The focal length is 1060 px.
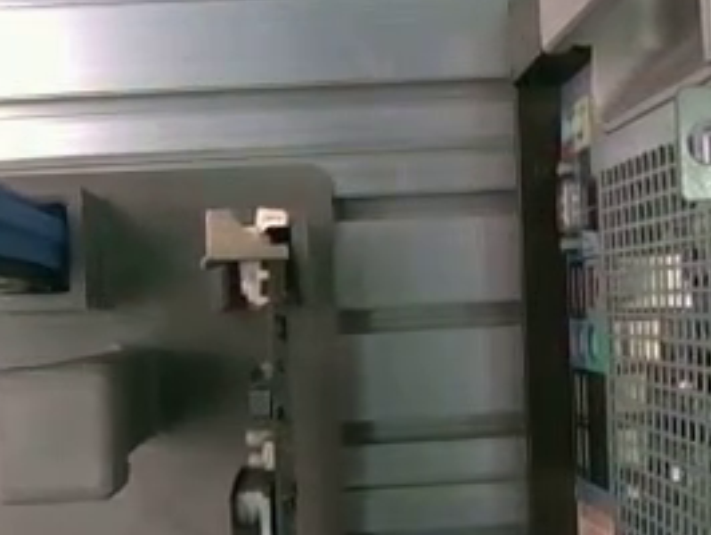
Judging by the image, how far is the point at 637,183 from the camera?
0.290 meters

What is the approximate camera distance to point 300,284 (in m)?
0.331

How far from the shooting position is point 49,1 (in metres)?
0.374

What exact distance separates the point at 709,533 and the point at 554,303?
0.127 m

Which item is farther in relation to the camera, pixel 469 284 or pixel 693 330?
pixel 469 284

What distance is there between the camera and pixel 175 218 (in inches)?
14.42

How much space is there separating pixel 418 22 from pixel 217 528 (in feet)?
0.628

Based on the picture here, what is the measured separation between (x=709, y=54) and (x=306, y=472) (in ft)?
0.667

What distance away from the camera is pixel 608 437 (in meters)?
0.320

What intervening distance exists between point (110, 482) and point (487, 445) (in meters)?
0.181

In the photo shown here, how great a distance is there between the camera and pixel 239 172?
0.369 metres

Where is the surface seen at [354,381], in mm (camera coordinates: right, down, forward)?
(-1, 41, 374)

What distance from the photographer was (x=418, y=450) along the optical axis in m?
0.373

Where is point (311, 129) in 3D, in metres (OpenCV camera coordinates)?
(-0.016, -0.048, 0.377)

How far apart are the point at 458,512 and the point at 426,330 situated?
6.6 cm

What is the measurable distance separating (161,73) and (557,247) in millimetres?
150

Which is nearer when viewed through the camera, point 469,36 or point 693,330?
point 693,330

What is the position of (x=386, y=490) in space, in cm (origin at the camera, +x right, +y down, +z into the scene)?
(1.1, 8.0, 37.2)

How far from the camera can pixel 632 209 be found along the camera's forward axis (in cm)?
29.6

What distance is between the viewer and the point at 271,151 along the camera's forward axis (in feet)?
1.233
